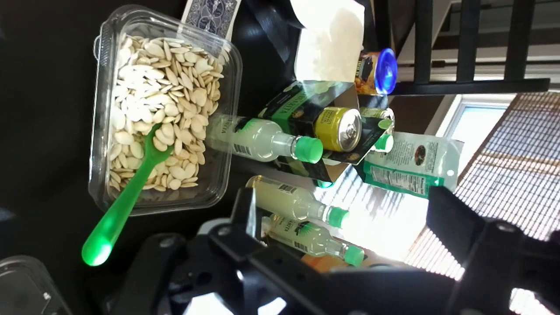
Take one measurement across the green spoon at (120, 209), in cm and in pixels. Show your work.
Actual span ≈ 12.1 cm
Edges: (89, 264), (156, 148)
Apparent span = √((156 - 89)² + (264 - 148)²) = 134 px
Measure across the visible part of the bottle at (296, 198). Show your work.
Actual span ≈ 4.5 cm
Edges: (291, 218), (300, 187)
Apparent span = √((300 - 291)² + (218 - 187)²) = 32 px
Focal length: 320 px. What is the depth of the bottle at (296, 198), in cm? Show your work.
Depth = focal length · actual span / apparent span = 320 · 4.5 / 32 = 45.0 cm
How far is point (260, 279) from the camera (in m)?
0.089
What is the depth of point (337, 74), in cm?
60.0
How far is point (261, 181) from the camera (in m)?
0.479
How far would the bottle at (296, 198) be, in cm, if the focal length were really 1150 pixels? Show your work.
Depth = focal length · actual span / apparent span = 1150 · 4.5 / 32 = 161.7 cm
